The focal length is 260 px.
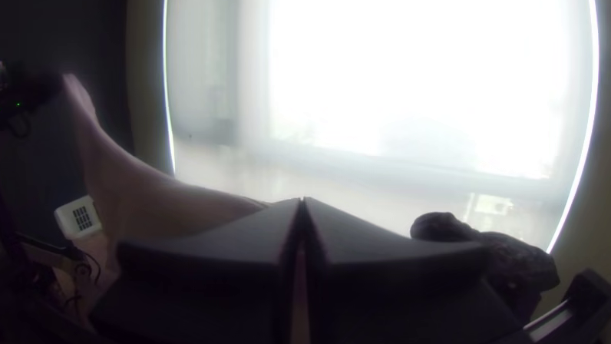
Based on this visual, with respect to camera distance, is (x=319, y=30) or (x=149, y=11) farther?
(x=149, y=11)

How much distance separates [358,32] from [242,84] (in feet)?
1.710

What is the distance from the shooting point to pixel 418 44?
661 millimetres

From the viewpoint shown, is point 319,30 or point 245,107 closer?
point 319,30

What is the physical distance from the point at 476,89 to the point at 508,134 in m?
0.178

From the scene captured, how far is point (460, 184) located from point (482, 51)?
42.5 cm

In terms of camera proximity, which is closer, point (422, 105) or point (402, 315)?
point (402, 315)

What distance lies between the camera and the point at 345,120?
2.840 ft

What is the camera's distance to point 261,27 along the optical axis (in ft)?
2.911

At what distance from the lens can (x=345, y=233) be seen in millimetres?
58

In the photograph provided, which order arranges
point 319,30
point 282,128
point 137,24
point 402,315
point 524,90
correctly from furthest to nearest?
point 137,24 → point 282,128 → point 319,30 → point 524,90 → point 402,315

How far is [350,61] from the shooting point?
30.75 inches

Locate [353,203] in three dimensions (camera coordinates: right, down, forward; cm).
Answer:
(17.6, 12.0, 96.2)

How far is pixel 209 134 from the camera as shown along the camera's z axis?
120.9 cm

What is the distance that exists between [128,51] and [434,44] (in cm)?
186.4

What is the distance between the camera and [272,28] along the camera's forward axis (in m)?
0.868

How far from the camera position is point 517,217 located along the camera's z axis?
2.239 ft

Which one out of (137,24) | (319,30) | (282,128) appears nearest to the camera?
(319,30)

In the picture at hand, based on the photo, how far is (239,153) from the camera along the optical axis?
3.772ft

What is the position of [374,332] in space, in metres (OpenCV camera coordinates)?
(0.010, 0.025, 0.034)

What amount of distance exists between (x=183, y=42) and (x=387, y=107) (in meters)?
1.039

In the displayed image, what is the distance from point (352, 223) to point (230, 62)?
1109mm

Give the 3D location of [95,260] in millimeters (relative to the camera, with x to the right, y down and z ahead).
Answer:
(-670, 318, 618)
